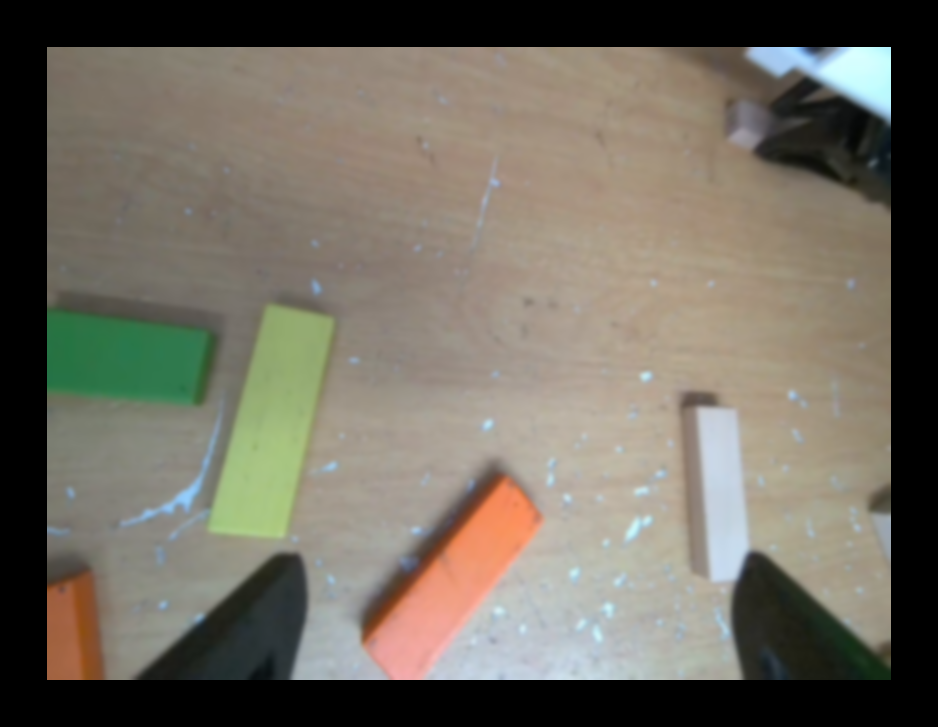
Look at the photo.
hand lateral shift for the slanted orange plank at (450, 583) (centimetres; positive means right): -3
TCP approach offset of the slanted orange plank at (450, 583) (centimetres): 7
